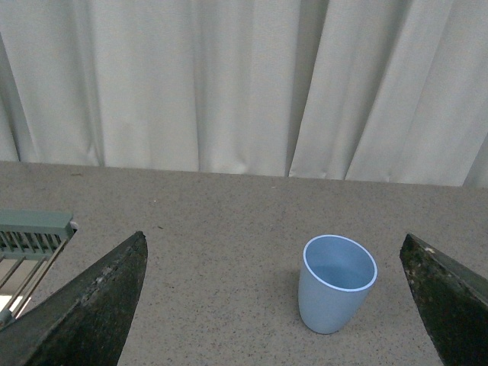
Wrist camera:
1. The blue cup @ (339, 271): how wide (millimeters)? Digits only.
73
